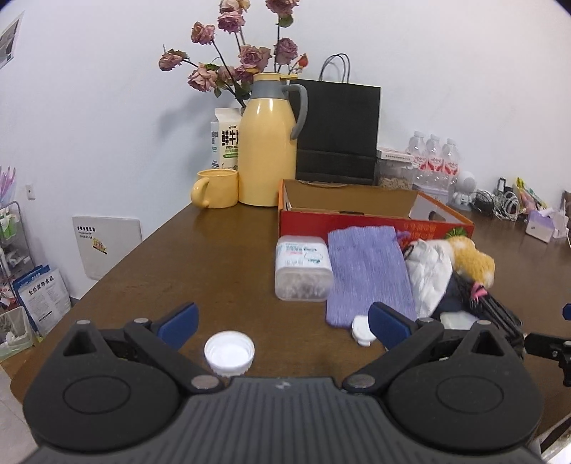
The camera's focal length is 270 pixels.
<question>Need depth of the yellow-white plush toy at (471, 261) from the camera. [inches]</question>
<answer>The estimated depth of the yellow-white plush toy at (471, 261) from the camera is 12 inches.</answer>
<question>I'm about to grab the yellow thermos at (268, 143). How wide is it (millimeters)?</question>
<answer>The yellow thermos at (268, 143) measures 137 millimeters across.</answer>
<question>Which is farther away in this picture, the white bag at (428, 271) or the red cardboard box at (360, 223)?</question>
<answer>From the camera's viewpoint, the farther of the white bag at (428, 271) and the red cardboard box at (360, 223) is the red cardboard box.</answer>
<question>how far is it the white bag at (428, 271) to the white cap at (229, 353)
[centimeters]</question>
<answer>The estimated distance from the white cap at (229, 353) to the white bag at (428, 271) is 23 centimeters.</answer>
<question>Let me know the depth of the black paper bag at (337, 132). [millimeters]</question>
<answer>The depth of the black paper bag at (337, 132) is 680 millimeters.</answer>
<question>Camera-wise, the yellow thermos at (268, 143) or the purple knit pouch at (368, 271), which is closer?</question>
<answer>Comparing the yellow thermos at (268, 143) and the purple knit pouch at (368, 271), the smaller distance from the camera belongs to the purple knit pouch.</answer>
